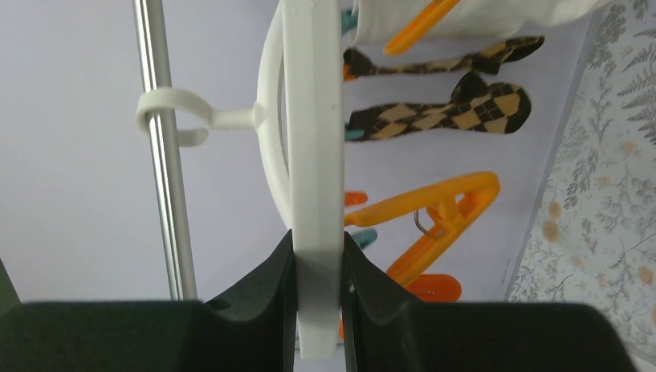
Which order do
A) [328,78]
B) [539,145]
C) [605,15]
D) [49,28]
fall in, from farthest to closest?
[539,145] > [605,15] > [49,28] > [328,78]

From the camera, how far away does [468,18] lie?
344mm

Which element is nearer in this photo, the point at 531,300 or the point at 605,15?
the point at 605,15

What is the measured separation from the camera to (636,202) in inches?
17.59

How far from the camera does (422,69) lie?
494 mm

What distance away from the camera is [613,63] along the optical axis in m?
0.47

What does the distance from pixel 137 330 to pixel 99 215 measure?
630 millimetres

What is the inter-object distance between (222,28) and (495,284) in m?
0.70

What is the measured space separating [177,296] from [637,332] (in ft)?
1.88

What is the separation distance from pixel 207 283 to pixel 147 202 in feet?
0.61

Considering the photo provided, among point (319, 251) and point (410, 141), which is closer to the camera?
point (319, 251)

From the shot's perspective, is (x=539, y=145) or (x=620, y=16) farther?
(x=539, y=145)

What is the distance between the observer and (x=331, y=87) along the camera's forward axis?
0.10 m

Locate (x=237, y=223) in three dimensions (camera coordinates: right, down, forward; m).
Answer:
(-0.155, 0.064, 0.587)

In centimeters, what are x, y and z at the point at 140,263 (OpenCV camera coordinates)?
(-32.9, 13.7, 60.0)

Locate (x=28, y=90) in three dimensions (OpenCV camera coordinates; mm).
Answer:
(-413, -132, 470)

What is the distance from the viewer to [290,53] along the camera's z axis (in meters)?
0.09

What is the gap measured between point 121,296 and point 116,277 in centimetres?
4.4

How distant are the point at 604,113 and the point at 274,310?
1.949 feet

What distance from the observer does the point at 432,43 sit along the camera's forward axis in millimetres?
494

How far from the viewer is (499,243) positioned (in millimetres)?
681

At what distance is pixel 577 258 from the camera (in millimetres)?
543

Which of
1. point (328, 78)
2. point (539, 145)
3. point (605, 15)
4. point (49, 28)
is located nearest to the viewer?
point (328, 78)
